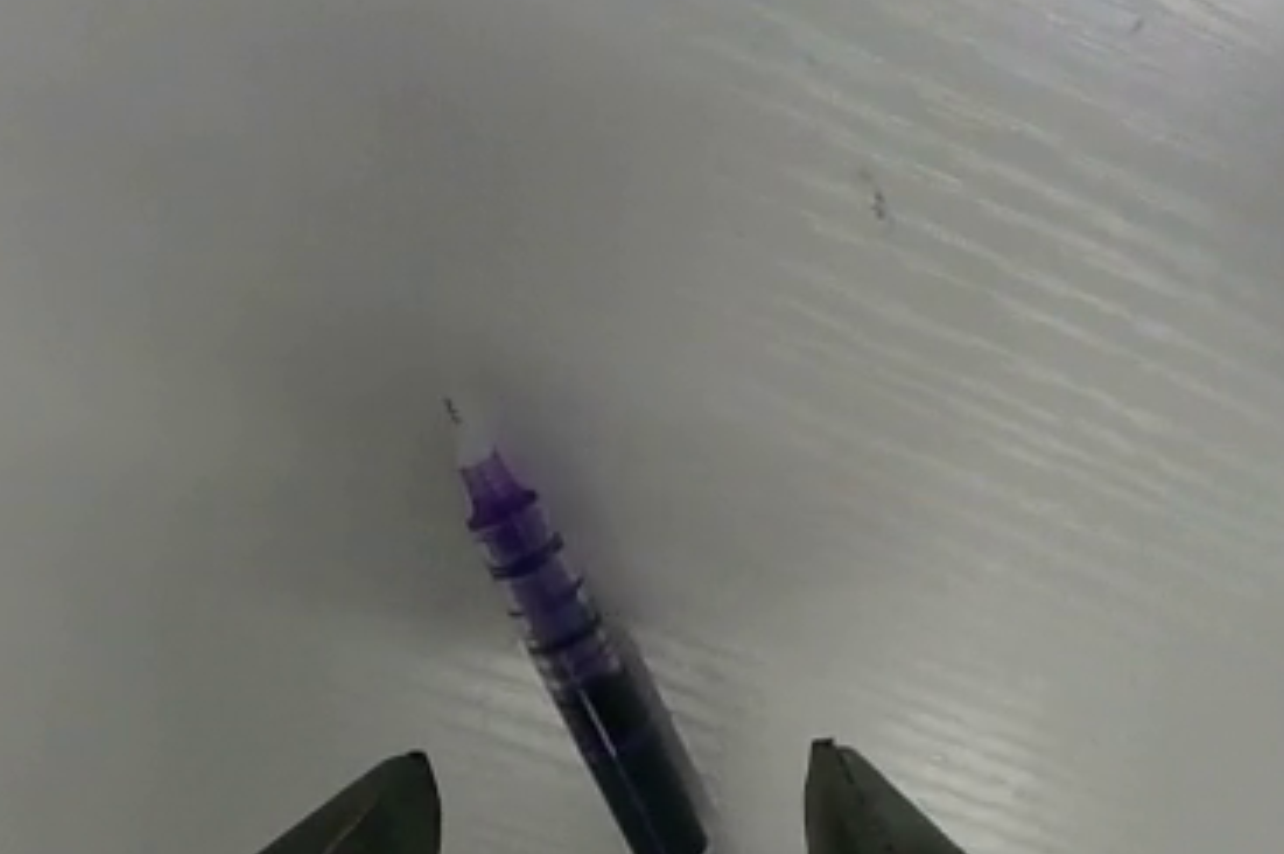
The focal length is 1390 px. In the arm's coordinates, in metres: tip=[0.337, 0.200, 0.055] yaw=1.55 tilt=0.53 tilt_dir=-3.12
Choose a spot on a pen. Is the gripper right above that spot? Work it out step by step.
Pen: pixel (617, 719)
Spot straight below the gripper: (631, 680)
Error right in the picture ≈ -0.002 m
Error up in the picture ≈ -0.004 m
Picture right, in the arm's axes = (cos(yaw), sin(yaw)) = (cos(1.55), sin(1.55)) = (0.021, 1.000)
Picture up, in the arm's axes = (-sin(yaw), cos(yaw)) = (-1.000, 0.021)
Move = error right · picture right + error up · picture up = -0.002 · (0.021, 1.000) + (-0.004) · (-1.000, 0.021) = (0.004, -0.002) m
New position = tip + move = (0.337, 0.200) + (0.004, -0.002) = (0.341, 0.198) m
Length of the move = √(0.004² + (-0.002)²) = 0.004 m
Lined up (within 0.02 m)? 0.004 < 0.02, so yes
